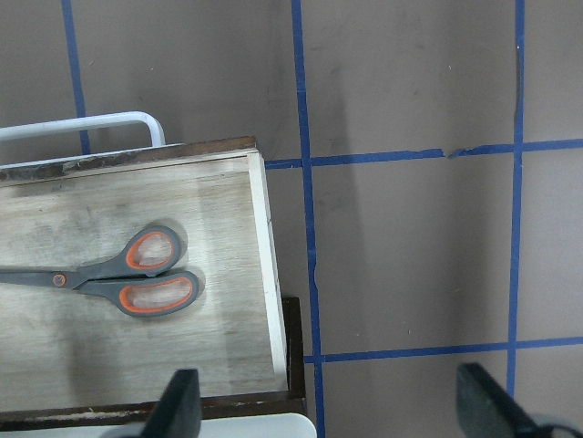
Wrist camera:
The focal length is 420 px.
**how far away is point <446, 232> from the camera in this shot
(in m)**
0.49 m

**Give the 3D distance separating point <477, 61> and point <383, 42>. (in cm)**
11 cm

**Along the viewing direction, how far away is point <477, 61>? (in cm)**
46 cm

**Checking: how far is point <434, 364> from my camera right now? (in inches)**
20 in

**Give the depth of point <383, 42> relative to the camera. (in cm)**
45 cm

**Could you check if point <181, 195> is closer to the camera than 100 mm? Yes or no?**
no

